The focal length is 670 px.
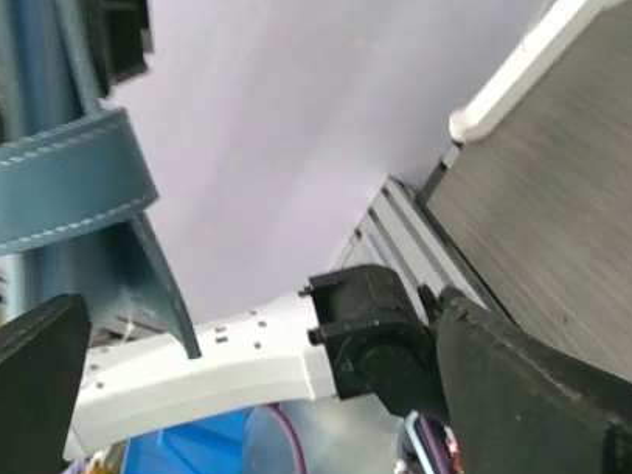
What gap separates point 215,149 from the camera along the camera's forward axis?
71.2 centimetres

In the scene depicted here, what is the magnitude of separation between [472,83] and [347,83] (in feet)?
0.46

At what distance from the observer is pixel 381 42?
692mm

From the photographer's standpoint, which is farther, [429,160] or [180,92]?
[429,160]

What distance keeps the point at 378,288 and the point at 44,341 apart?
0.35 metres

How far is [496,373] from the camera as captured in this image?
11.5 cm

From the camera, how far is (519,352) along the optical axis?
10.9cm

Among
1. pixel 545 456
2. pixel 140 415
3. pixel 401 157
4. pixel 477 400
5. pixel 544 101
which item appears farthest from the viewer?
pixel 401 157

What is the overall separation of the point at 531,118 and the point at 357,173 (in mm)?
226

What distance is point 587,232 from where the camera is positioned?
1.588ft

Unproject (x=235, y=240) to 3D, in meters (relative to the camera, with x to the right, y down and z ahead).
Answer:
(-0.094, 0.003, 0.771)

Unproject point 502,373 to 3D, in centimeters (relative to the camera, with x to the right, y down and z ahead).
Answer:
(3.0, 2.2, 11.2)

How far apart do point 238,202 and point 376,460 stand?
0.31 meters

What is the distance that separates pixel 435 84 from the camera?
729 millimetres

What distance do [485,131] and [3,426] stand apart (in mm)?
579

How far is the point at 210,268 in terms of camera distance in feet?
2.57

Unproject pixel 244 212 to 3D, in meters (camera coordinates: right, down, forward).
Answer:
(-0.082, -0.028, 0.756)

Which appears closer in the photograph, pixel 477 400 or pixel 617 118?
pixel 477 400

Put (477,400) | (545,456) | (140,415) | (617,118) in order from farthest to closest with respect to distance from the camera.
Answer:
1. (617,118)
2. (140,415)
3. (477,400)
4. (545,456)

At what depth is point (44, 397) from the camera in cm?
12.0

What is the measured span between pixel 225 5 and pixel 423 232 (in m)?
0.29

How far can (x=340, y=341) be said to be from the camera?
0.43 m

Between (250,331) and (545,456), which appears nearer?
(545,456)
